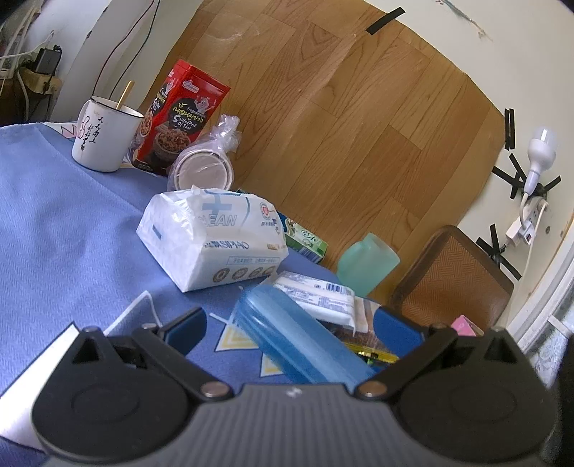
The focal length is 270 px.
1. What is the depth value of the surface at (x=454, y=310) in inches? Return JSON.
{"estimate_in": 21.2}
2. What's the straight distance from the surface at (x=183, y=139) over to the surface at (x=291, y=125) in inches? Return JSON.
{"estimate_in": 8.3}
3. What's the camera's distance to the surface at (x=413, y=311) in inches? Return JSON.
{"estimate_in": 21.2}
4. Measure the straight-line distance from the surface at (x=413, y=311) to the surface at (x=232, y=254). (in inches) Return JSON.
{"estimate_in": 18.5}
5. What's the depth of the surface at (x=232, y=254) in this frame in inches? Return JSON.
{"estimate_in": 8.7}
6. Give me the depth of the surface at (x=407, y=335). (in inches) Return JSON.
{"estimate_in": 4.3}
